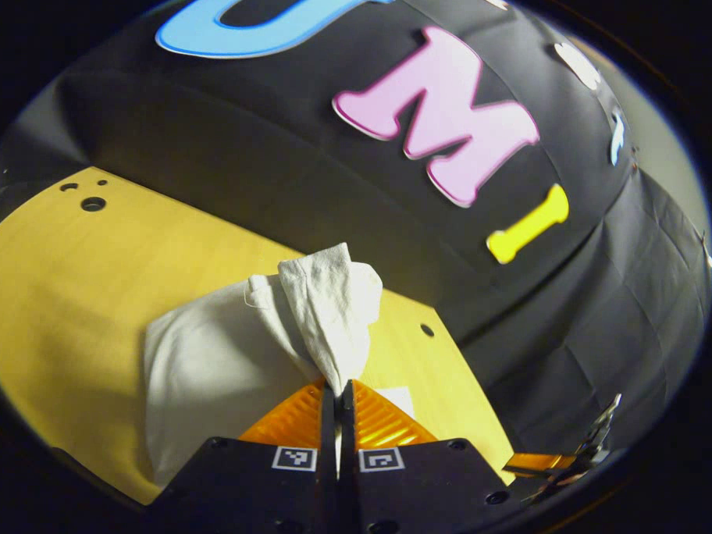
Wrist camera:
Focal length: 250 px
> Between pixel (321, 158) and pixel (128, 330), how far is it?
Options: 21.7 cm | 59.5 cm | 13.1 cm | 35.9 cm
35.9 cm
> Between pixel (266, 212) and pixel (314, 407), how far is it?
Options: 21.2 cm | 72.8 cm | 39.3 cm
39.3 cm
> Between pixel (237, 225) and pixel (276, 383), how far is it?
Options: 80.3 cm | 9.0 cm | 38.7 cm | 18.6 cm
38.7 cm
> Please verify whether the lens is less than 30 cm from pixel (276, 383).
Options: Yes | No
Yes
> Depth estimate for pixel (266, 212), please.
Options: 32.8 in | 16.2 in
16.2 in
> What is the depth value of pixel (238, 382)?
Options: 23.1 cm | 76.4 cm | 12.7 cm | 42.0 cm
12.7 cm
